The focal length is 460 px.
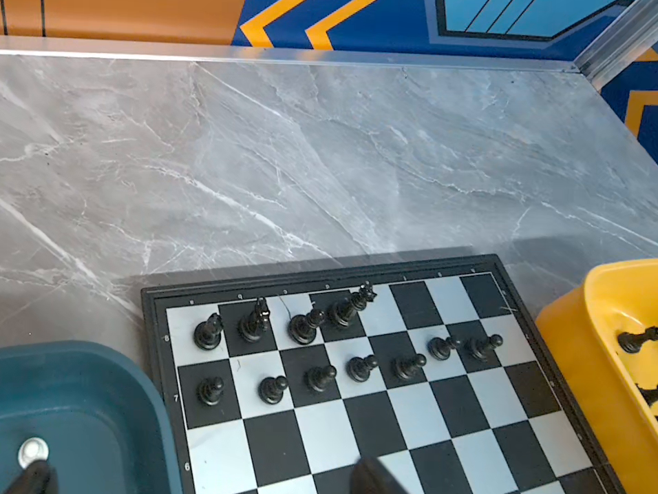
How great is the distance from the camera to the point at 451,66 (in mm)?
636

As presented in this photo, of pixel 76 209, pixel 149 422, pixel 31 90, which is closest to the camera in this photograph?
pixel 149 422

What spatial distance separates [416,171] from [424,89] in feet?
0.43

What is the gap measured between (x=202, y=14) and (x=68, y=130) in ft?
0.66

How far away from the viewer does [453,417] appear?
35.9cm

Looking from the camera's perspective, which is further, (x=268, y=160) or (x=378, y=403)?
(x=268, y=160)

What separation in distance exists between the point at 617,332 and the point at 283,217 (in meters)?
0.33

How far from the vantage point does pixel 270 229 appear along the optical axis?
389 mm

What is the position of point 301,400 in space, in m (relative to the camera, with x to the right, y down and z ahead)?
(-0.021, 0.092, 0.310)

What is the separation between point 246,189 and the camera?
0.40 meters

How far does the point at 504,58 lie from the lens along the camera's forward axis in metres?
0.75

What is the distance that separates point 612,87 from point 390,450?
72.1cm

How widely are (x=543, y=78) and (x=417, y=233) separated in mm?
382

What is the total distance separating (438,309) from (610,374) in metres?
0.12

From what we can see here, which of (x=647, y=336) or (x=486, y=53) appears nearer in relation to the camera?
(x=647, y=336)

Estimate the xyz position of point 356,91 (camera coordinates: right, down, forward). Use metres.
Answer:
(0.026, -0.162, 0.529)

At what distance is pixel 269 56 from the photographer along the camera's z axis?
1.632 feet

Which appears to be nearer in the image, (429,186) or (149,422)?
(149,422)

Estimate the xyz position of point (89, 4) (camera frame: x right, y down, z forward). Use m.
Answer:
(-0.228, -0.219, 0.394)

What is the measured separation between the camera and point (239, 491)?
0.27 meters

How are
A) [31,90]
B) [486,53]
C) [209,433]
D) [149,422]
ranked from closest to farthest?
[149,422] → [209,433] → [31,90] → [486,53]

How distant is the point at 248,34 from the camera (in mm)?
508

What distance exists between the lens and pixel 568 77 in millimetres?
748
